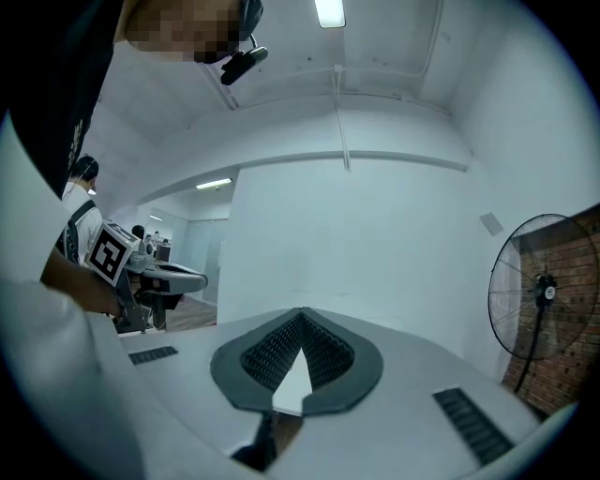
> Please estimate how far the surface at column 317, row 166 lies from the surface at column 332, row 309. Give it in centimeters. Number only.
115.4
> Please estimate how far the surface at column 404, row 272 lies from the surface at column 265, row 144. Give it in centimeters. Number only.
169.3
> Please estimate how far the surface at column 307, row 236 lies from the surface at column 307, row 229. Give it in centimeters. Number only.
5.9
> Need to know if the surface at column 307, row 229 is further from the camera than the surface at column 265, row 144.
nope
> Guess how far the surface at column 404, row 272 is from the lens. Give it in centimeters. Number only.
83.2
